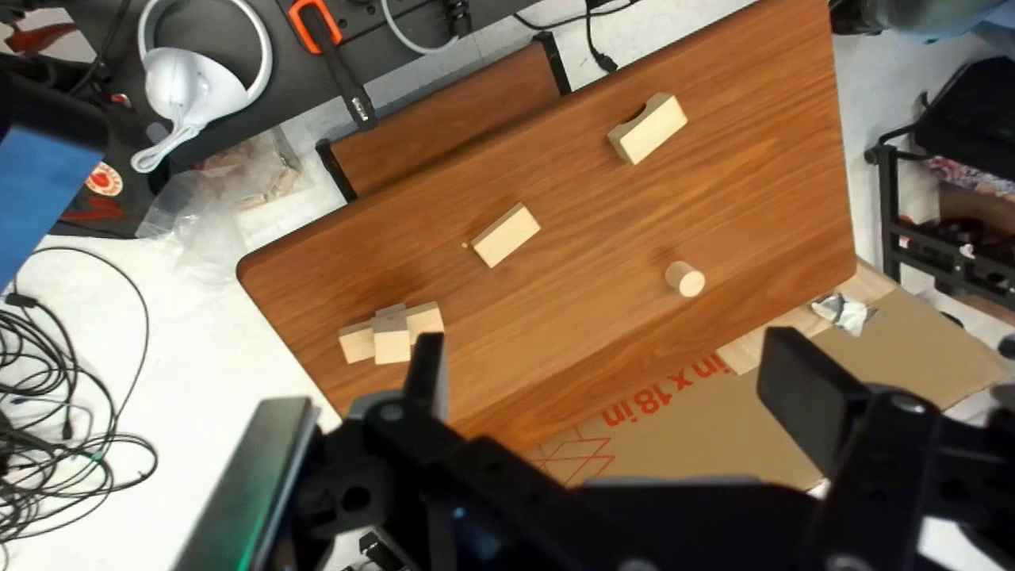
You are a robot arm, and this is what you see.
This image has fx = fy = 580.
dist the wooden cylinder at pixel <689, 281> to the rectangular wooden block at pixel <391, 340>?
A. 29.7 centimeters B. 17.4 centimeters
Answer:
A.
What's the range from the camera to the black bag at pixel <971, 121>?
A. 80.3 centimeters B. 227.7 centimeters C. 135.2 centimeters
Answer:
C.
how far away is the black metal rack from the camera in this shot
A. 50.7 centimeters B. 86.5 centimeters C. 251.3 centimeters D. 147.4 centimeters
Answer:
D.
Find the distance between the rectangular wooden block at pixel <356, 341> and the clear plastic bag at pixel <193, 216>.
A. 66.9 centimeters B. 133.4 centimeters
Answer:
A.
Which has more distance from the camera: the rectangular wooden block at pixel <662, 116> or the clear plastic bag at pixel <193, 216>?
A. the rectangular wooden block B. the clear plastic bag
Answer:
B.
